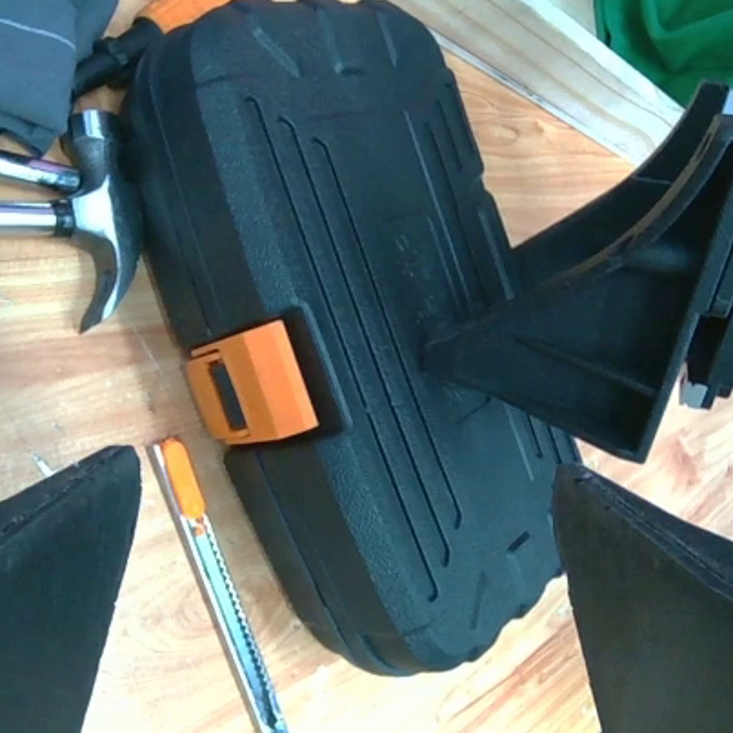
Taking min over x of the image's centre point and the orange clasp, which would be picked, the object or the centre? The object.
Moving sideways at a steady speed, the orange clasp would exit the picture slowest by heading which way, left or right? Right.
